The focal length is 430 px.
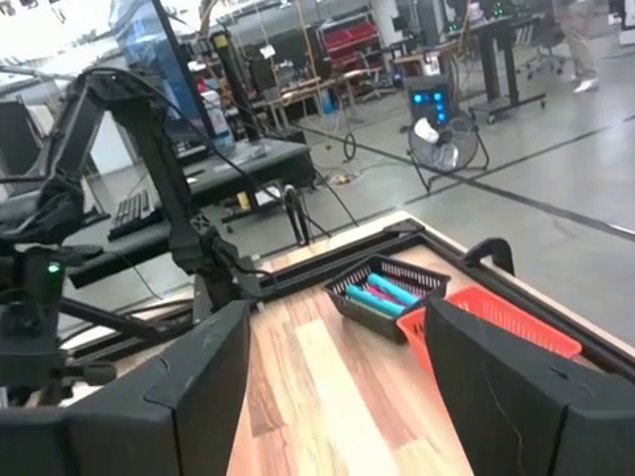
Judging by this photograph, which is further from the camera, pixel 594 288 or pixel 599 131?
pixel 599 131

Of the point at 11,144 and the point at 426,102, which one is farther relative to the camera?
the point at 426,102

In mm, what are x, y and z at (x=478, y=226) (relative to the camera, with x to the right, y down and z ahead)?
(972, -68, 2651)

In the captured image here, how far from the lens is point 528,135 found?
12.737ft

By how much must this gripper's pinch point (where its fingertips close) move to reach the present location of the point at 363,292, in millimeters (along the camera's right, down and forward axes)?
(61, 61, 522)

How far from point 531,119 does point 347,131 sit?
1873mm

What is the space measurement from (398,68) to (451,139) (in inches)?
64.09

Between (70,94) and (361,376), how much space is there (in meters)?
0.498

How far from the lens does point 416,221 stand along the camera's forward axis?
2.741 ft

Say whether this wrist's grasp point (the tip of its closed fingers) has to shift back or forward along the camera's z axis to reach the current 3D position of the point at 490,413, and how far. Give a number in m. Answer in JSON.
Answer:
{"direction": "back", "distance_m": 0.031}

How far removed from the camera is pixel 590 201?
2.542m

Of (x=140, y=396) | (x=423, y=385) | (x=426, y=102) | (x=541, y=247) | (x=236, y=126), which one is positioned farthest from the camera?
(x=426, y=102)

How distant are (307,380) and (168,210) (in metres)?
0.335

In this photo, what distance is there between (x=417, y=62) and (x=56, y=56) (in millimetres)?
3531

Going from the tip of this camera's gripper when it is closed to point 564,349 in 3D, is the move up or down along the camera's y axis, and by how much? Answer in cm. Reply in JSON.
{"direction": "down", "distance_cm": 8.5}

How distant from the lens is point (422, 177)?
3.629 meters

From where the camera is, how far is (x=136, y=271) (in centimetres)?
118.4

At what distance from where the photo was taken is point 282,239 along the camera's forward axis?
3.254m

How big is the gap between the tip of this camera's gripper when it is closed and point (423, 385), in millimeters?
413

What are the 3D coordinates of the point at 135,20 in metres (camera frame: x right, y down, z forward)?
(-0.495, -0.593, 1.139)

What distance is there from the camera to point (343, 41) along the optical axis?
14.675 feet

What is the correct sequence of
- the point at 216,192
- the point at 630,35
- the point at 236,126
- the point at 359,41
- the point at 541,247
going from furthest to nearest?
the point at 630,35 > the point at 359,41 > the point at 541,247 > the point at 236,126 > the point at 216,192

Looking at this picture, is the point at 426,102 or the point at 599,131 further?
the point at 426,102

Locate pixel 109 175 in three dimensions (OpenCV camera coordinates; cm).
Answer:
(-195.7, -59.0, 392.6)

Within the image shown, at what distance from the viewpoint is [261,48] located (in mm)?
4283

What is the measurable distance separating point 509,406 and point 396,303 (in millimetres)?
531

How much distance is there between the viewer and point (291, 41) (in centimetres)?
433.8
